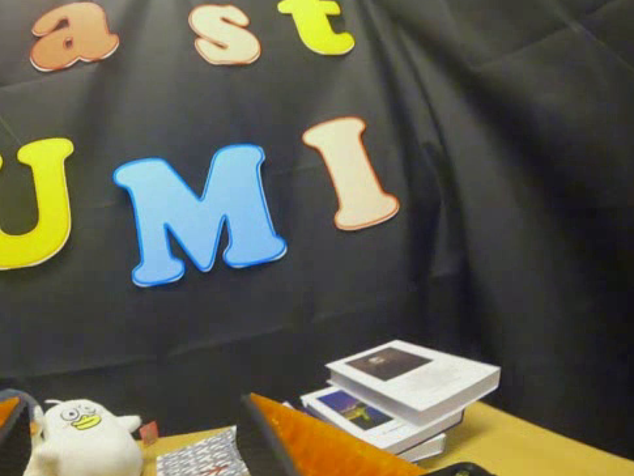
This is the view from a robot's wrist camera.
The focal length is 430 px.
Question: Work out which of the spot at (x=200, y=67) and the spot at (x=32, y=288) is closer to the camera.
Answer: The spot at (x=32, y=288).

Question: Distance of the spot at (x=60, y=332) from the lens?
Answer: About 30.6 inches.

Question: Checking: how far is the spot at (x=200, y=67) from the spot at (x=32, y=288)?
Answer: About 28.9 inches.

